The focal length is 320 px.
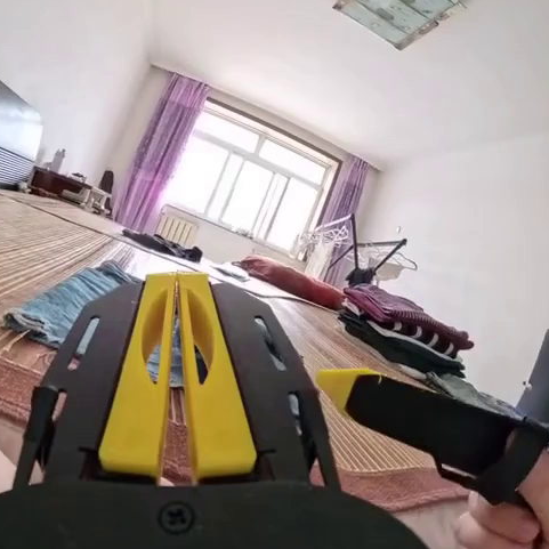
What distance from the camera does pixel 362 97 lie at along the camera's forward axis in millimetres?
4448

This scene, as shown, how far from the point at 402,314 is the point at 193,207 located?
5.019m

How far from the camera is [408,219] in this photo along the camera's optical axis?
509.3 centimetres

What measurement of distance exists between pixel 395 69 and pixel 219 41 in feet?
8.158

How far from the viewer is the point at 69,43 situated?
6.915 ft

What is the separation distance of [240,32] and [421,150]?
11.043ft

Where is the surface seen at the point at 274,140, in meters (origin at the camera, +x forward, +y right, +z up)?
(5.908, 0.095, 2.511)

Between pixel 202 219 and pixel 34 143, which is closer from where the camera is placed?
pixel 34 143

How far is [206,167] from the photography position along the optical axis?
5.579 metres

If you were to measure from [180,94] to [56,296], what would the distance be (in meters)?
5.841

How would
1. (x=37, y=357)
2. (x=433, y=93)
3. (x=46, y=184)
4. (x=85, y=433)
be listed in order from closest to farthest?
(x=85, y=433)
(x=37, y=357)
(x=46, y=184)
(x=433, y=93)

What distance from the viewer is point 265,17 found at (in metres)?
3.359

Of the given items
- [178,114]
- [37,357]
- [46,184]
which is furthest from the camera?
[178,114]

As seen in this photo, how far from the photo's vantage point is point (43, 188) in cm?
241.7

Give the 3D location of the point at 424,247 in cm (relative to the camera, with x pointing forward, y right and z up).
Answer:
(461.5, 221.8, 38.6)

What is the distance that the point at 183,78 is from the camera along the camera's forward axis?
5074 mm

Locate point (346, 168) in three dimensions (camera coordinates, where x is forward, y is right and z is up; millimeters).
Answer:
(6140, 1460, 2007)

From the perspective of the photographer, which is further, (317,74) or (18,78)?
(317,74)

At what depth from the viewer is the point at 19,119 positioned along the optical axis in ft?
5.851

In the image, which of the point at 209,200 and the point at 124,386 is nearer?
the point at 124,386

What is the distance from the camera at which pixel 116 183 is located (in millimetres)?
4900

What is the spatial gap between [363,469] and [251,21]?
4.680 metres

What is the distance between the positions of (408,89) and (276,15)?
1.939m
